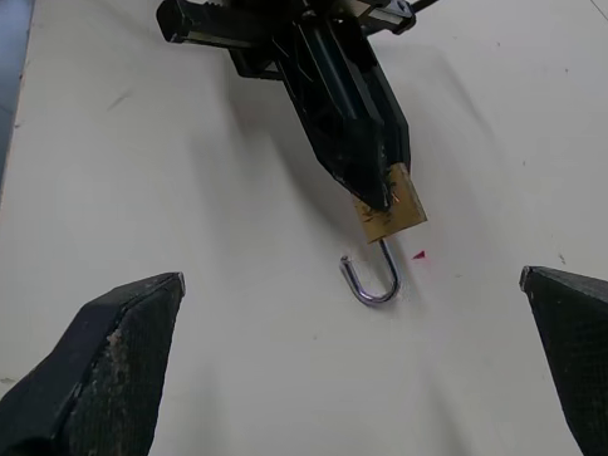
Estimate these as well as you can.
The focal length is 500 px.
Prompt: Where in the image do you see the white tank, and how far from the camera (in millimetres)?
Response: Not in this picture.

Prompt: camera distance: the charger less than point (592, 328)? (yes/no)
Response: Charger not visible.

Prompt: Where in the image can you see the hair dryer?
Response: Not in the image.

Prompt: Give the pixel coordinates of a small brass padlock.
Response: (395, 206)

